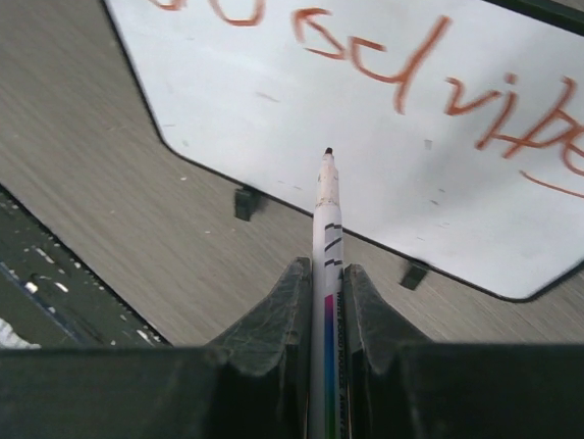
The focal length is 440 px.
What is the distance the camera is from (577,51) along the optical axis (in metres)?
0.147

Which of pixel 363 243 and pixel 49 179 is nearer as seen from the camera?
pixel 363 243

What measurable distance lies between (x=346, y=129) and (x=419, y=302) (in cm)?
17.3

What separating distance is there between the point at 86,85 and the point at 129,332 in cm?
22.5

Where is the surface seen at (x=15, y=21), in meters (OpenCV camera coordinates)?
(-0.240, -0.173, 0.409)

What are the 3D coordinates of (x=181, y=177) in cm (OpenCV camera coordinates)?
(-9.3, -3.6, 38.8)

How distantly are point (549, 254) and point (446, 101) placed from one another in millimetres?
118

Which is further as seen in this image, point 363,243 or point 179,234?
point 179,234

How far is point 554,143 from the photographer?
0.182m

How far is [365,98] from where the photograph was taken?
21.6 centimetres

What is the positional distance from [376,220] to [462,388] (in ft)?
0.891

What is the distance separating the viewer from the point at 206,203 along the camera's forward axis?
0.385 m

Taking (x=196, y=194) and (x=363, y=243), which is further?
(x=196, y=194)

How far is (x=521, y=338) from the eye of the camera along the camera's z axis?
1.074 ft

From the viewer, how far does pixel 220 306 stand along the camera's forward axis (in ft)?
1.302

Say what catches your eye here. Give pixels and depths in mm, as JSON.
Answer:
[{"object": "marker", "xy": [326, 234], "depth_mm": 141}]

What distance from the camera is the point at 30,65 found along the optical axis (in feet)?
1.352

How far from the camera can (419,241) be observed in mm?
295
